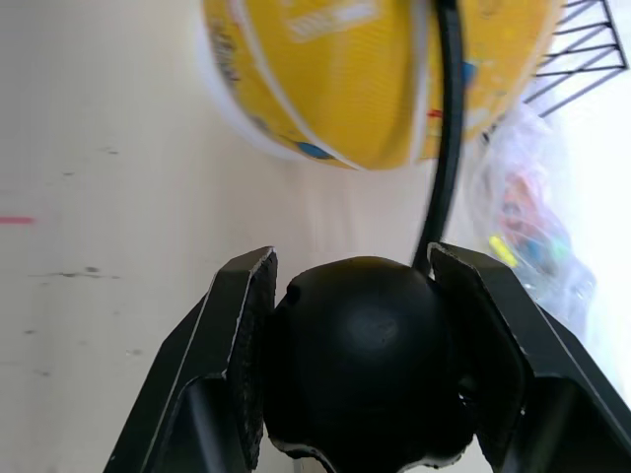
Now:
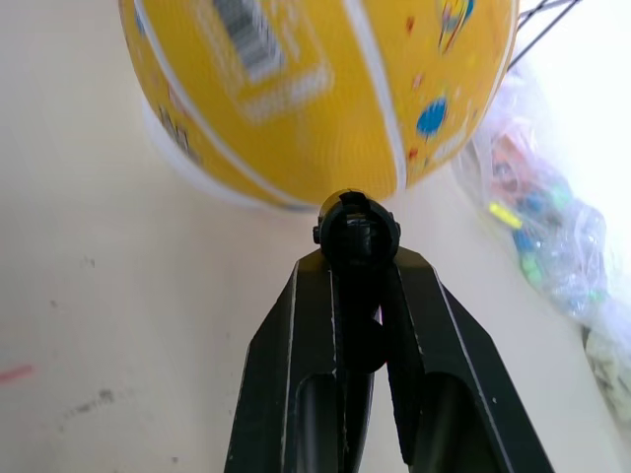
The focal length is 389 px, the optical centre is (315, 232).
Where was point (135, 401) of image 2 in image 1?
[116, 286]
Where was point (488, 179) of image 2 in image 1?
[496, 211]
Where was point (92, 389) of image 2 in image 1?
[80, 261]
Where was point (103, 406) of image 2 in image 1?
[86, 278]
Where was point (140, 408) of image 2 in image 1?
[118, 294]
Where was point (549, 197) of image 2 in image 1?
[549, 245]
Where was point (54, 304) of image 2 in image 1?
[69, 176]
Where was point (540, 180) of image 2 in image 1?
[545, 229]
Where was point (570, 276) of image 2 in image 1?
hidden
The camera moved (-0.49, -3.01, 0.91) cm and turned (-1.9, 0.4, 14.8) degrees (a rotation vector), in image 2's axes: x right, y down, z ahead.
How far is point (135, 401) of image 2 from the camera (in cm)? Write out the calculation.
In image 1: (116, 286)
Lens distortion: small
Without the rotation = (116, 286) rotated by (1.9, -0.4, -14.8) degrees = (133, 322)
Disparity in y = 322 - 401 = -79 px
Pixels from centre = 322 - 232 = 90 px
Depth = (focal length * move down - pixels from centre * move ahead) / disparity = (389 * (-3.01) - 90 * 0.91) / (-79) = (-1170.89 - 81.9) / (-79) = -1252.79 / (-79) = 15.9 cm
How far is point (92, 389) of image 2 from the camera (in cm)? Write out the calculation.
In image 1: (80, 261)
Lens distortion: small
Without the rotation = (80, 261) rotated by (1.9, -0.4, -14.8) degrees = (91, 308)
Disparity in y = 308 - 389 = -81 px
Pixels from centre = 308 - 232 = 76 px
Depth = (focal length * move down - pixels from centre * move ahead) / disparity = (389 * (-3.01) - 76 * 0.91) / (-81) = (-1170.89 - 69.16) / (-81) = -1240.05 / (-81) = 15.3 cm
